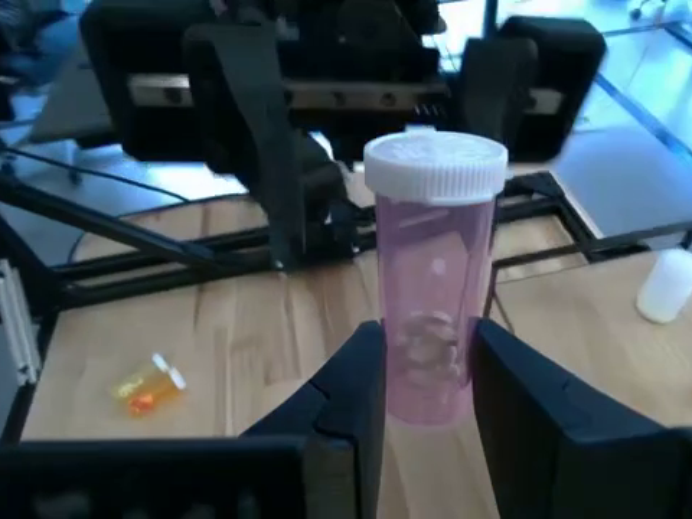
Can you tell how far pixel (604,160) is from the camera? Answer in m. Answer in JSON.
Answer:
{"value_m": 2.05}
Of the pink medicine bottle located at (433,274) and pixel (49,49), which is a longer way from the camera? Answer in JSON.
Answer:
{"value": "pixel (49,49)"}
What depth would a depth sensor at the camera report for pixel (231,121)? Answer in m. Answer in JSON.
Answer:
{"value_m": 0.16}
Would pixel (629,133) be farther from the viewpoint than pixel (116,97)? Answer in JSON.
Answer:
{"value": true}
